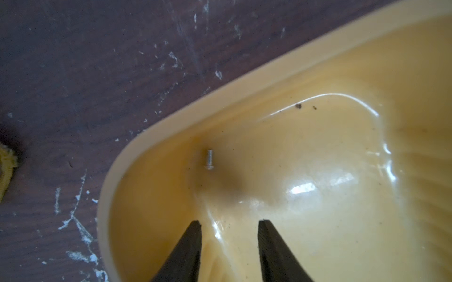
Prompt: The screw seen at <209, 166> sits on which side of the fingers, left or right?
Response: Left

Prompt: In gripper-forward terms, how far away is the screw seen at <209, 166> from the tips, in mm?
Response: 36 millimeters

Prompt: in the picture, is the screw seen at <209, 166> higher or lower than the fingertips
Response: Higher

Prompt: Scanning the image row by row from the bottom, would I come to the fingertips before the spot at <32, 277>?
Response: No

